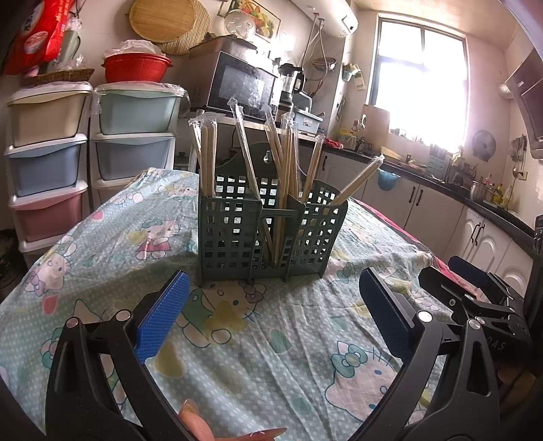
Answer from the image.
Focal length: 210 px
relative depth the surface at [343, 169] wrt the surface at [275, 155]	130.6 cm
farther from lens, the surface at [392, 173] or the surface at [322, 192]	the surface at [392, 173]
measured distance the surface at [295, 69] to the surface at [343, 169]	85.4 cm
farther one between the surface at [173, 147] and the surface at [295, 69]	the surface at [295, 69]
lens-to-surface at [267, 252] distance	24.3 cm
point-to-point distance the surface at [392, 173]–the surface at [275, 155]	139.5 cm
